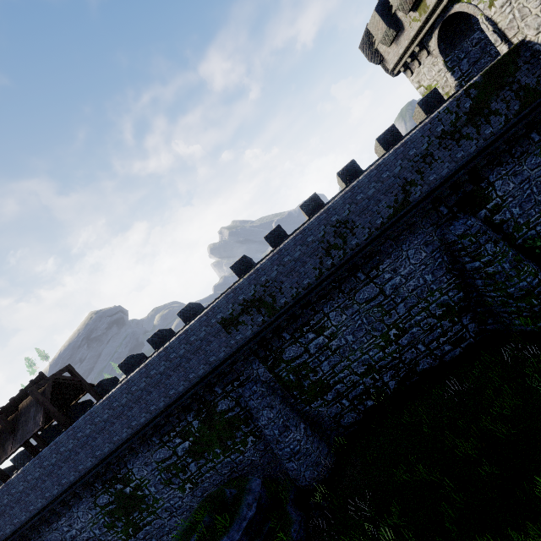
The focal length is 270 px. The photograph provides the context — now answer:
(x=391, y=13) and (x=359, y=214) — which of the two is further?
(x=391, y=13)

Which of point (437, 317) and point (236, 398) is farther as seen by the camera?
point (236, 398)

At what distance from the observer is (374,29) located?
16.3 meters

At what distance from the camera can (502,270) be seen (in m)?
12.0

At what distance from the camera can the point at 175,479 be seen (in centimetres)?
1612

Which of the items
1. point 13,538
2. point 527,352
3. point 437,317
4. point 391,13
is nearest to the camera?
point 527,352

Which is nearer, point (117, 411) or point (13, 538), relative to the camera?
point (117, 411)

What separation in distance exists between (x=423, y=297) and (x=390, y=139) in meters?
9.54

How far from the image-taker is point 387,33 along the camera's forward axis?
15797 mm

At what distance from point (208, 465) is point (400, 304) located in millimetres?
14273

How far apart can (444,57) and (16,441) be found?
33.2 meters

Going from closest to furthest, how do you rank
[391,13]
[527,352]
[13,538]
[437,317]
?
[527,352]
[437,317]
[391,13]
[13,538]

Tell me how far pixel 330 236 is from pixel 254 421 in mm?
11102

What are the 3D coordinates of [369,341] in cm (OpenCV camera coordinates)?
(524, 372, 1427)

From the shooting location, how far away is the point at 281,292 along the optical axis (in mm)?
13609

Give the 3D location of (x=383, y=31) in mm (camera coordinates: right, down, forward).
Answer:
(6610, -13987, 15844)

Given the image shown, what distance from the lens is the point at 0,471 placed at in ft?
56.6

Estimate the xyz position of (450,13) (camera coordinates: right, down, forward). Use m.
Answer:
(8.67, -12.42, 13.05)

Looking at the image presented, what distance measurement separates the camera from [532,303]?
11.6m

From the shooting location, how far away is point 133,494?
16422mm

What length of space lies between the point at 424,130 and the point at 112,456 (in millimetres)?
23673

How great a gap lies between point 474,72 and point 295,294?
52.3ft

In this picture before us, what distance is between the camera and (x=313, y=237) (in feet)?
43.1
